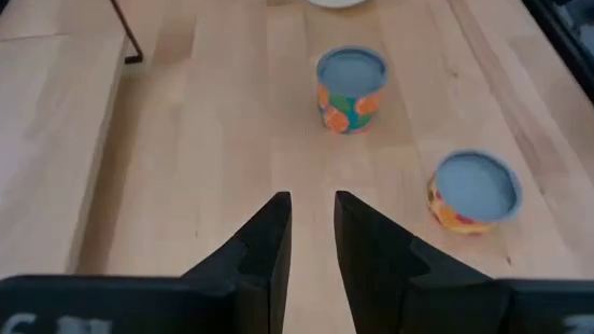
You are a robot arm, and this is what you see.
Query: How far am I from the orange-patterned can at pixel (475, 189), measured at the fingertips? (in cm) Round it.
Result: 23
